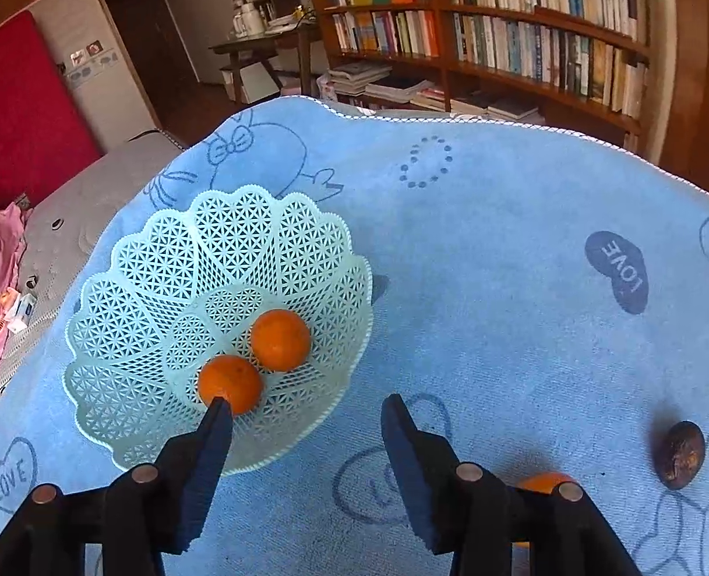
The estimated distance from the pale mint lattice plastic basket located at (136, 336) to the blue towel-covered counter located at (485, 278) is 27.0 cm.
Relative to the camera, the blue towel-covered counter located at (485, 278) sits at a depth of 25.3 cm.
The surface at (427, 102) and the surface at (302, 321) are 155.5 cm apart.
